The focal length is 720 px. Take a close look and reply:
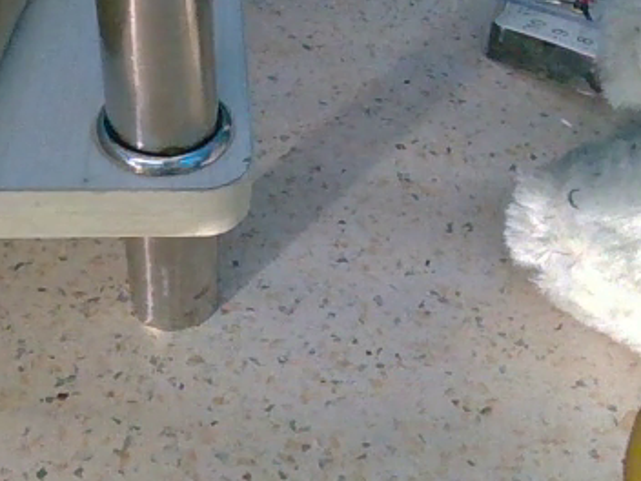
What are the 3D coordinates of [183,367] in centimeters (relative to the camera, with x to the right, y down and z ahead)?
(-3.7, 3.4, 19.4)

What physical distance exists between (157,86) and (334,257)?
3.98 inches

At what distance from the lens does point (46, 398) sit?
183mm

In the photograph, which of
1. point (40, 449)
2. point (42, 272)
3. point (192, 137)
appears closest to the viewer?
point (192, 137)

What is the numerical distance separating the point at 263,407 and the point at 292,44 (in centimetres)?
16.3

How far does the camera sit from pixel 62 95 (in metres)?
0.161

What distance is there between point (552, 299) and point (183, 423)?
112 millimetres

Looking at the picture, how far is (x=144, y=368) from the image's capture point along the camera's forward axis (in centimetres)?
19.2

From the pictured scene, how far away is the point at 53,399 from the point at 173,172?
0.075m

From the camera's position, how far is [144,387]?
7.44 inches

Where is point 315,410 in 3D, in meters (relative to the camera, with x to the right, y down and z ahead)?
(-0.002, 0.044, 0.192)

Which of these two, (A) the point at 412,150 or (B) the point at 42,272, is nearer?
(B) the point at 42,272

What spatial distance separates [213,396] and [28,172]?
0.257ft

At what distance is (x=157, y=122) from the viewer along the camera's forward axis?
0.144 meters

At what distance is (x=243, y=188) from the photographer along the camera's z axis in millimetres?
157

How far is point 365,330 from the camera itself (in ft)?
0.689

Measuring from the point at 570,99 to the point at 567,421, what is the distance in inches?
5.69

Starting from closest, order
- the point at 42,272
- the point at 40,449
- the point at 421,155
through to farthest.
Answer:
the point at 40,449
the point at 42,272
the point at 421,155

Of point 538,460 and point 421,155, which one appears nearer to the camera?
point 538,460

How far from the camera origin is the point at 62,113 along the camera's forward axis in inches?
6.18

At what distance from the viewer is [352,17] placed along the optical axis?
31.2cm

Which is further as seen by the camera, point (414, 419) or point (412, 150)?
point (412, 150)

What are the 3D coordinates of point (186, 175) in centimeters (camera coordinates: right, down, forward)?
(-2.9, -1.4, 15.1)
